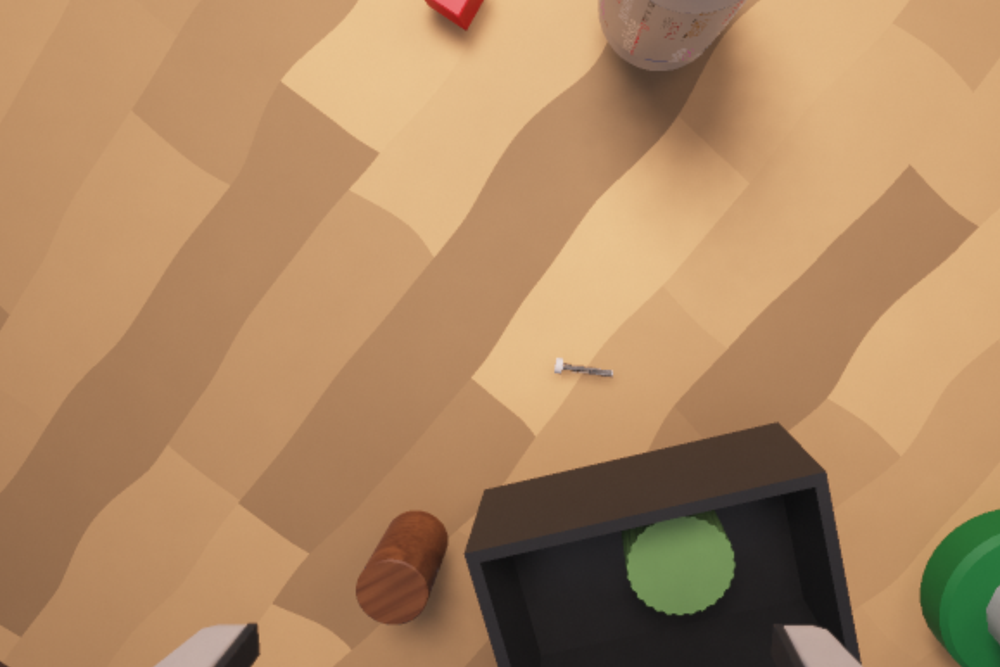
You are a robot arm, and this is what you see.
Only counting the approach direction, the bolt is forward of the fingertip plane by 19.1 centimeters.
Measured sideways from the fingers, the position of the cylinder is 6.4 centimeters to the left.
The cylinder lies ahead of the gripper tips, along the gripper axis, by 15.2 centimeters.
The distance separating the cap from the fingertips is 19.5 centimeters.
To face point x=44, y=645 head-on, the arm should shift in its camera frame down.
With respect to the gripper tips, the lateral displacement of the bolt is 1.4 centimeters to the right.
